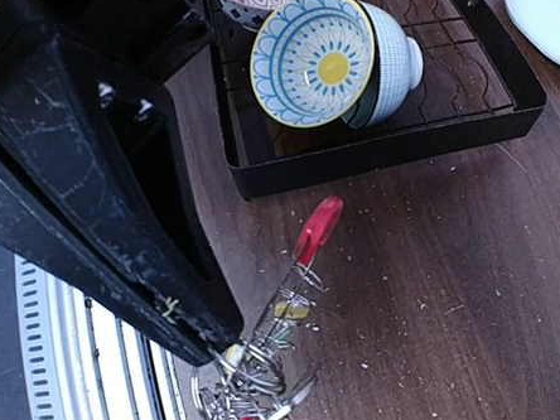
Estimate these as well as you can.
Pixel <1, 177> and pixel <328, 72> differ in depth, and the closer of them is pixel <1, 177>.
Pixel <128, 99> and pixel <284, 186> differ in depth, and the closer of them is pixel <128, 99>.
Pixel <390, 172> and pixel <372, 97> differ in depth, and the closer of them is pixel <372, 97>.
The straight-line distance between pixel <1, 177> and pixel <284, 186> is 28.3 centimeters.
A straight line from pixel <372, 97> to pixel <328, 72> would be 8.0 centimeters long.
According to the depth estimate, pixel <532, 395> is 29.8 centimeters from the camera.
